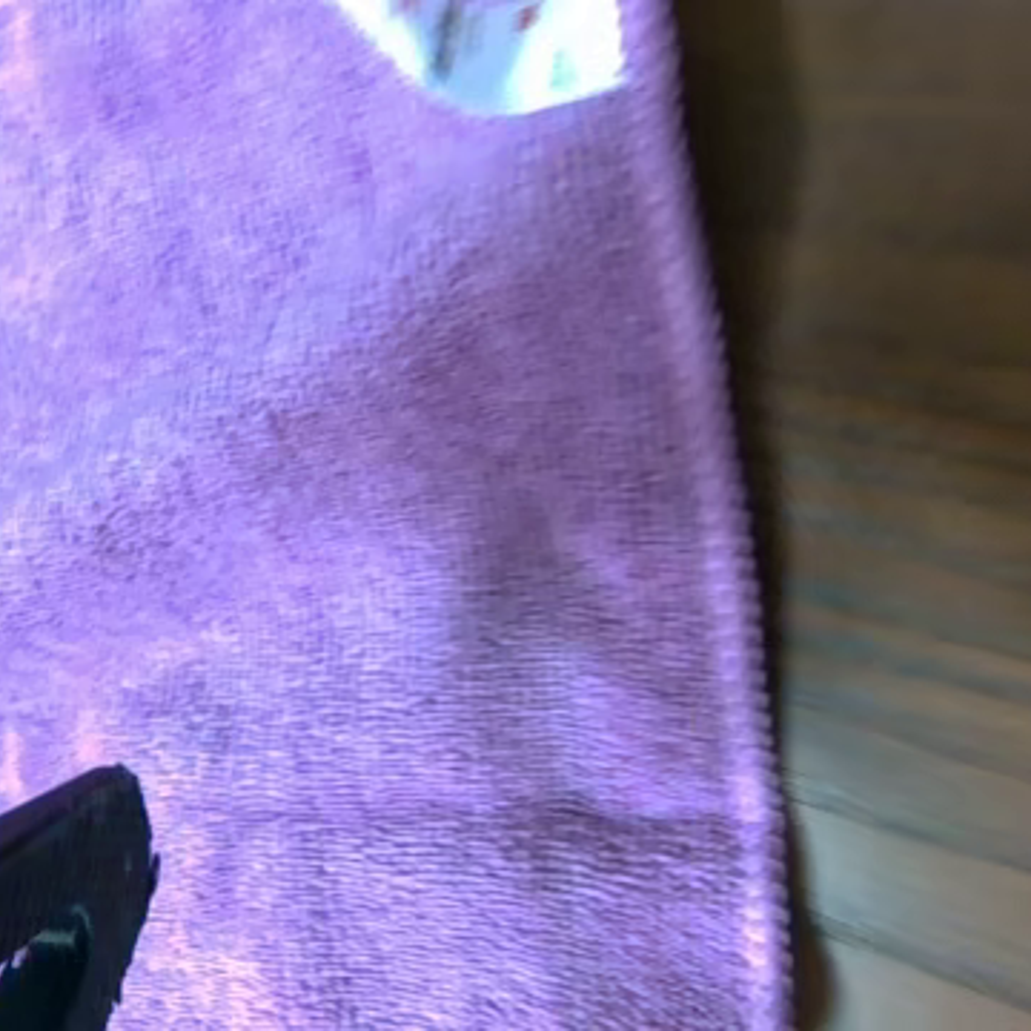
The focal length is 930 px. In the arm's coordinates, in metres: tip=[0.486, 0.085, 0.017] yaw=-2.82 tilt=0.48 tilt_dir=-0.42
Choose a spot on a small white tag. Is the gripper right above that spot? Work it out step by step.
Small white tag: pixel (514, 55)
Where the gripper would land: (647, 779)
Gap right in the picture ≈ -0.017 m
Gap up in the picture ≈ 0.086 m
Picture right, in the arm's axes = (cos(yaw), sin(yaw)) = (cos(-2.82), sin(-2.82)) = (-0.949, -0.316)
Picture up, in the arm's axes = (-sin(yaw), cos(yaw)) = (0.316, -0.949)
Move = gap right · picture right + gap up · picture up = -0.017 · (-0.949, -0.316) + 0.086 · (0.316, -0.949) = (0.043, -0.076) m
New position = tip + move = (0.486, 0.085) + (0.043, -0.076) = (0.529, 0.009) m
Length of the move = √(0.043² + (-0.076)²) = 0.087 m
Lined up (within 0.02 m)? 0.087 ≥ 0.02, so no
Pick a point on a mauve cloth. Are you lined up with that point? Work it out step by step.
Mauve cloth: pixel (213, 476)
Where the gripper would land: (647, 779)
Gap right in the picture ≈ -0.064 m
Gap up in the picture ≈ 0.035 m
Picture right, in the arm's axes = (cos(yaw), sin(yaw)) = (cos(-2.82), sin(-2.82)) = (-0.949, -0.316)
Picture up, in the arm's axes = (-sin(yaw), cos(yaw)) = (0.316, -0.949)
Move = gap right · picture right + gap up · picture up = -0.064 · (-0.949, -0.316) + 0.035 · (0.316, -0.949) = (0.072, -0.013) m
New position = tip + move = (0.486, 0.085) + (0.072, -0.013) = (0.558, 0.072) m
Length of the move = √(0.072² + (-0.013)²) = 0.073 m
Lined up (within 0.02 m)? 0.073 ≥ 0.02, so no
